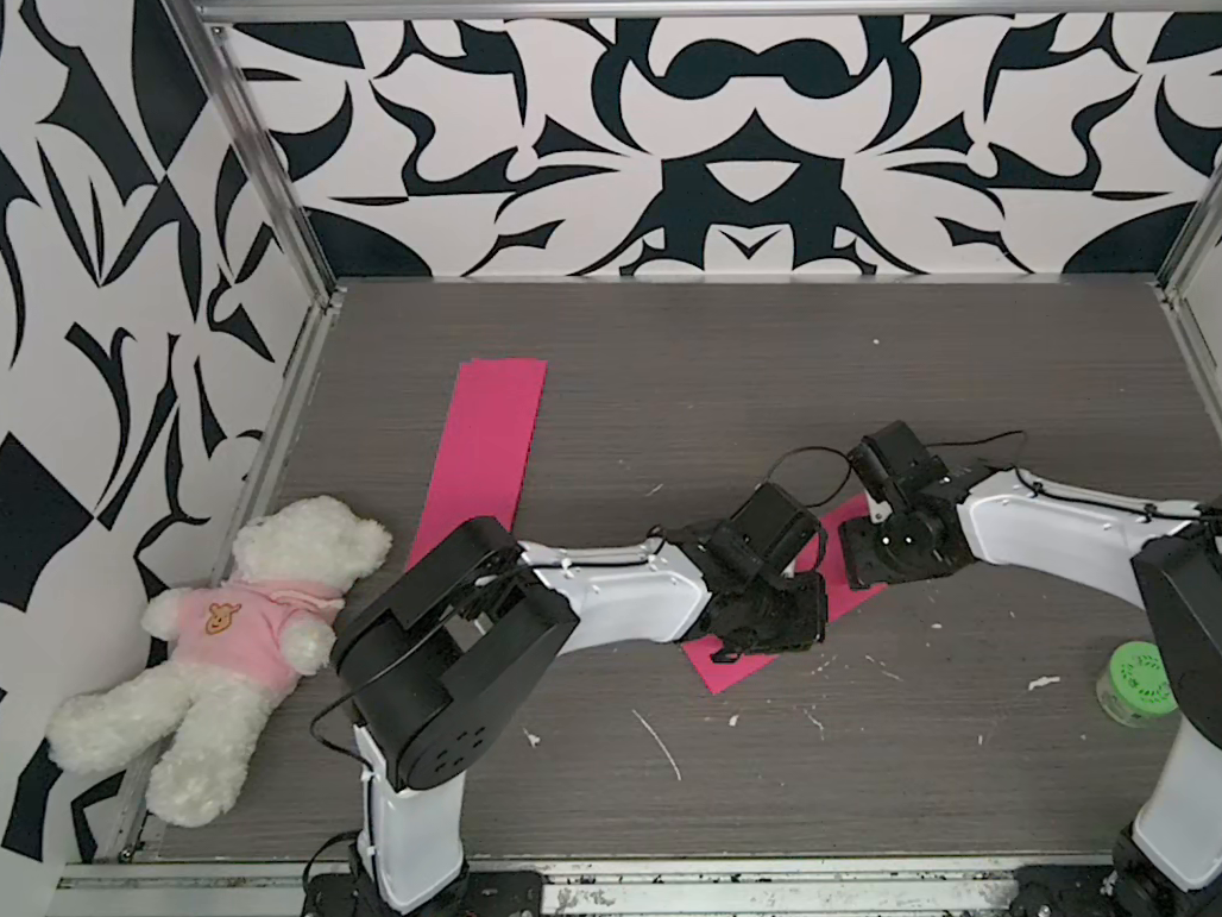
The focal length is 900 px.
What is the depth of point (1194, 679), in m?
0.509
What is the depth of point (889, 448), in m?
0.782
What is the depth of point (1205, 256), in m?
1.205
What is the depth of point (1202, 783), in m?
0.577
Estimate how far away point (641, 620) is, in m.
0.614
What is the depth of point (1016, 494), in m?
0.657
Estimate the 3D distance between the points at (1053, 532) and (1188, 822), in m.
0.218
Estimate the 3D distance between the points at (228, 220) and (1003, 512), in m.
0.915
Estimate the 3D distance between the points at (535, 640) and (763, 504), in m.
0.302
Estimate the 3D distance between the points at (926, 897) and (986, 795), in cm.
10.9
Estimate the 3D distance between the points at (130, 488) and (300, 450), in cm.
20.6
